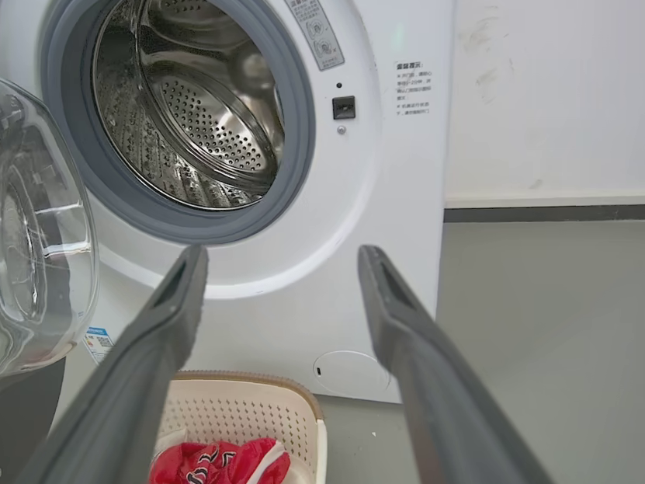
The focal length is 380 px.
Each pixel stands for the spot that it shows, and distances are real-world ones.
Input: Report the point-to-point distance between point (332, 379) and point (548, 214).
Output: 30.0 inches
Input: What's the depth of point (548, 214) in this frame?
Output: 41.2 inches
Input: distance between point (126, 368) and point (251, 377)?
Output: 19.3 inches
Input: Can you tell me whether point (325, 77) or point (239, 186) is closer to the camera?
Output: point (325, 77)
